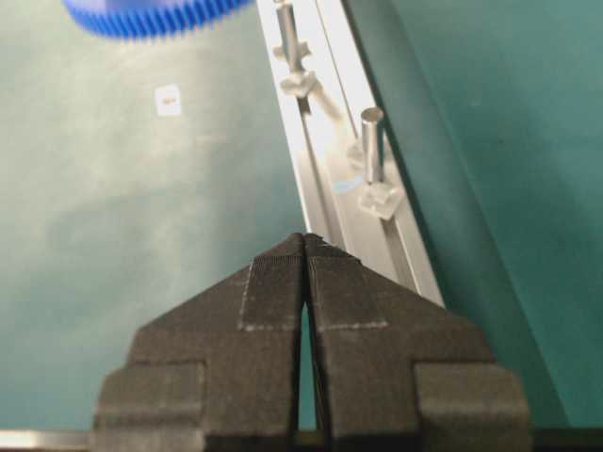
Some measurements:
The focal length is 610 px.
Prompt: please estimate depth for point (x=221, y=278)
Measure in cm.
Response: 36.3 cm or so.

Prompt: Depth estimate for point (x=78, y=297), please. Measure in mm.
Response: 370 mm from the camera.

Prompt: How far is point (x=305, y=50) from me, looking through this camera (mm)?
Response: I'd say 418 mm.

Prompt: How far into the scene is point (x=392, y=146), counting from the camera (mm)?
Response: 395 mm, roughly.

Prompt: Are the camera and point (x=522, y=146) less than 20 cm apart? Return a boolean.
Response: False

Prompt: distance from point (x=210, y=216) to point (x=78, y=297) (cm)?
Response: Best guess: 9.3 cm.

